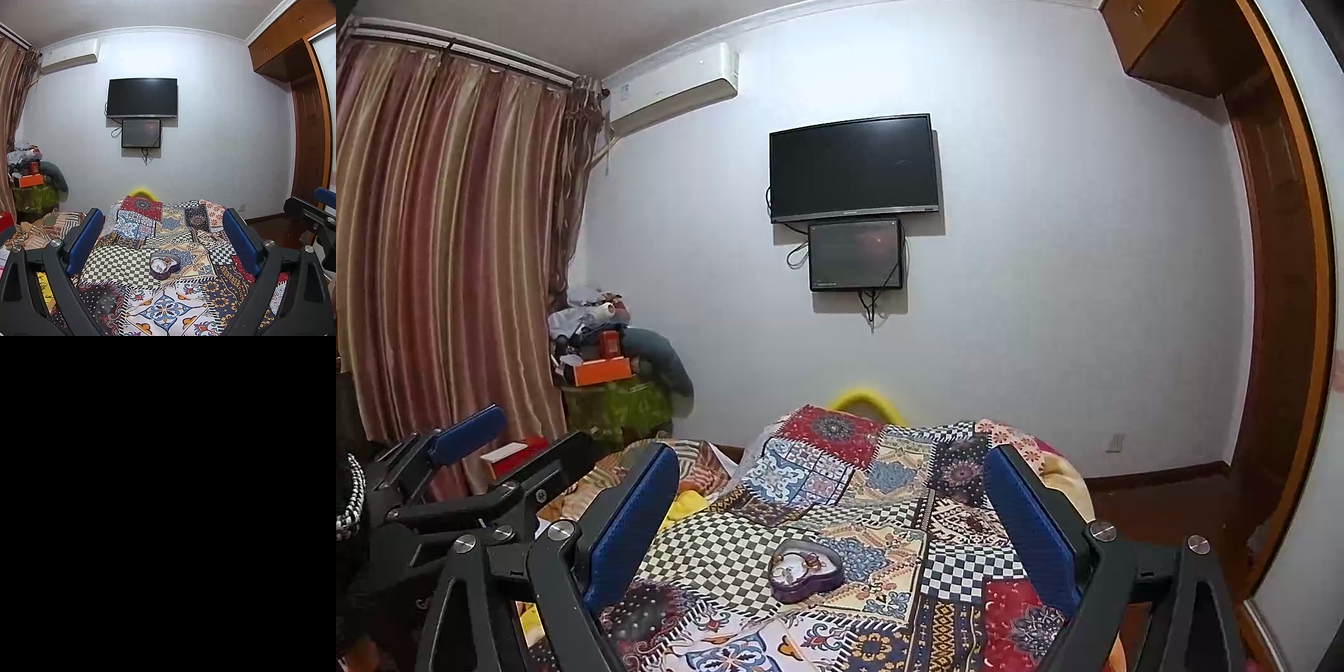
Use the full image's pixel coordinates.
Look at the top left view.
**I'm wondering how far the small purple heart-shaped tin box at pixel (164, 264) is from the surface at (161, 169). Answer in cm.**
Just about 127.3cm.

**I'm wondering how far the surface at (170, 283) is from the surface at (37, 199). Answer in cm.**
Just about 152.3cm.

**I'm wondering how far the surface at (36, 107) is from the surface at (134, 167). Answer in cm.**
Just about 158.3cm.

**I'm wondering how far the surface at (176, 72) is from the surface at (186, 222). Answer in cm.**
Just about 152.8cm.

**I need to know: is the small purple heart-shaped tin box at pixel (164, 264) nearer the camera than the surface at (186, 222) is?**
Yes.

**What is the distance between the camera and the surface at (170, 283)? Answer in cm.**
Looks like 34.7cm.

